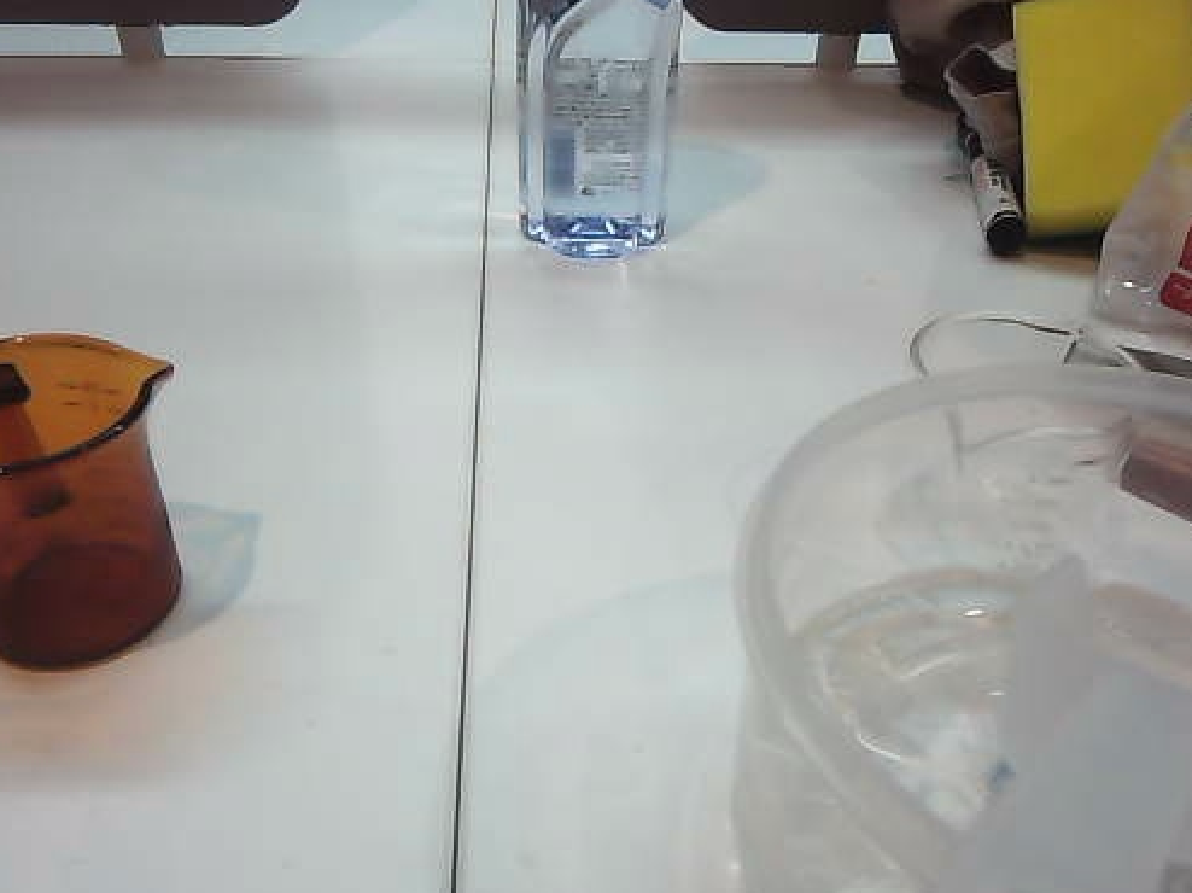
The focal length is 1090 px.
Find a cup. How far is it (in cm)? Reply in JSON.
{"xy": [34, 510], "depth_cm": 23.6}
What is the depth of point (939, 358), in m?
0.392
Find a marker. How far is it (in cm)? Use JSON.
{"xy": [988, 184], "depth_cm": 48.3}
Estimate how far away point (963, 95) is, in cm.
50.6
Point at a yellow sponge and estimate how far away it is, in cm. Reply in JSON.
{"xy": [1106, 88], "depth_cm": 44.4}
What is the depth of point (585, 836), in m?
0.234
